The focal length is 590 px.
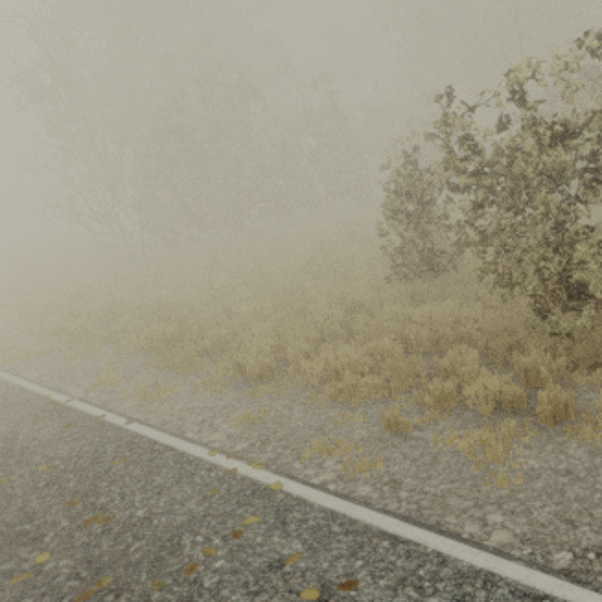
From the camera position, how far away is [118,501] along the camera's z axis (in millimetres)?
6070

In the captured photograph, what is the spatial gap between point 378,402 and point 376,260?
7066 mm

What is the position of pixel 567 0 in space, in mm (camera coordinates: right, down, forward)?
(10418, -11667, 21723)

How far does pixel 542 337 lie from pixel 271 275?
29.6 ft

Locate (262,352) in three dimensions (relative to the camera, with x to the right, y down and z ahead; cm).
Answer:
(-54, 83, 962)

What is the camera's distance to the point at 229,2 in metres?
29.6

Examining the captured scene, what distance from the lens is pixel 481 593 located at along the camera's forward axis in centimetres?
371

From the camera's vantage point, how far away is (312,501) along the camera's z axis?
209 inches

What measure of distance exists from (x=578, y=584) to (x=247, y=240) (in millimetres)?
22489

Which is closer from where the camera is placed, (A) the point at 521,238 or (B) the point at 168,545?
(B) the point at 168,545

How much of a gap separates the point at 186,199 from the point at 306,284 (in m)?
10.7

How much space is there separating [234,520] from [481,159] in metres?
5.10

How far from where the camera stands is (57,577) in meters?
5.04

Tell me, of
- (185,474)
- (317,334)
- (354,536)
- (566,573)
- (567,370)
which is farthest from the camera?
(317,334)

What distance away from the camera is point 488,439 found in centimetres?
557

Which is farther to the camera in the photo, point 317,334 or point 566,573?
point 317,334

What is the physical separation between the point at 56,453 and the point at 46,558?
7.98 feet

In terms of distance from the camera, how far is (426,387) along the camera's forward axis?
6837 mm

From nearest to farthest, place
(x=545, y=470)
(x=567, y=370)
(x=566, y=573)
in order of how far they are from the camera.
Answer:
(x=566, y=573) < (x=545, y=470) < (x=567, y=370)

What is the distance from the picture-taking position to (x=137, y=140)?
73.1 feet

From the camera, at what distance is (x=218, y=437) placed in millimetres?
7419

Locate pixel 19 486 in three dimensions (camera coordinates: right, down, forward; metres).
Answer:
(-2.94, 2.01, 6.89)

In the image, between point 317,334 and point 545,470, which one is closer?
point 545,470
